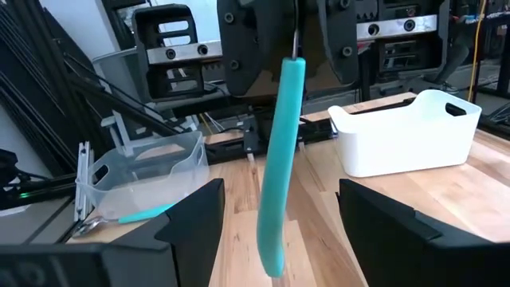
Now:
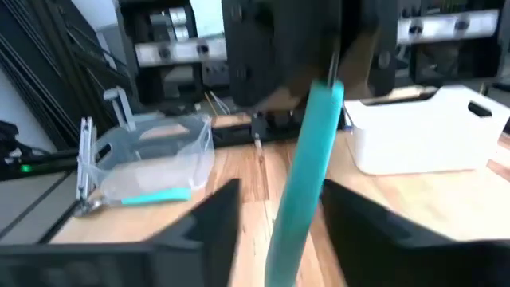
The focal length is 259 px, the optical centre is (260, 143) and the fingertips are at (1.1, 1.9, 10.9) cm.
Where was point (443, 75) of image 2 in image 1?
[400, 68]
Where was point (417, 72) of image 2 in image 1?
[380, 67]
